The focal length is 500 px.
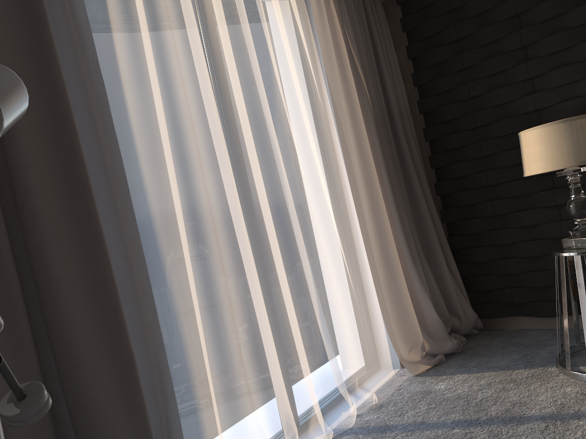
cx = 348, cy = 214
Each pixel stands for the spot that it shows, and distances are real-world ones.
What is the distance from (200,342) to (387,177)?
64.0 inches

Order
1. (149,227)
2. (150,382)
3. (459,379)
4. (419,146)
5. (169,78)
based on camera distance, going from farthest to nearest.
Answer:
(419,146), (459,379), (169,78), (149,227), (150,382)

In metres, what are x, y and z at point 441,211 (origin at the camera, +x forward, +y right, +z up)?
(3.58, 0.66, 0.02)

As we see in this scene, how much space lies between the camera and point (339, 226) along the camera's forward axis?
2.77 metres

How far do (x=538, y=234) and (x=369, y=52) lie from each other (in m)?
1.61

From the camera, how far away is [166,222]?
1733mm

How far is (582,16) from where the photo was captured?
2848 millimetres

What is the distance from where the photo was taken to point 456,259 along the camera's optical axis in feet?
11.8

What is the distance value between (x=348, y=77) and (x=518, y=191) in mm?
1294

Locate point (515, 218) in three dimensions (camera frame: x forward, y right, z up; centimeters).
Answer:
(325, 108, -2)

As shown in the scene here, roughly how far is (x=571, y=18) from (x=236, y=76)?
2.00m

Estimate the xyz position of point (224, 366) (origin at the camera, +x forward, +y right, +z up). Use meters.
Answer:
(1.89, -0.46, -0.57)

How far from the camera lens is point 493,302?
3.46 meters

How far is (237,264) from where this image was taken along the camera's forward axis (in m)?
1.99

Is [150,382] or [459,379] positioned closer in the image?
[150,382]

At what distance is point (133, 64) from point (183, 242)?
25.4 inches

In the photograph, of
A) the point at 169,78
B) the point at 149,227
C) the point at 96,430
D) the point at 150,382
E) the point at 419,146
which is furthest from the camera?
the point at 419,146

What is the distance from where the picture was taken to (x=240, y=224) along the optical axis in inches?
78.6

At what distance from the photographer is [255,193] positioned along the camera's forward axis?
6.96ft

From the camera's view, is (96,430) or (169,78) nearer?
(96,430)

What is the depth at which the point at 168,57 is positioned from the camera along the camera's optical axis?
73.8 inches

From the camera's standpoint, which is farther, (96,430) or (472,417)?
(472,417)

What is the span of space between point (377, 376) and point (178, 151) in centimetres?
170
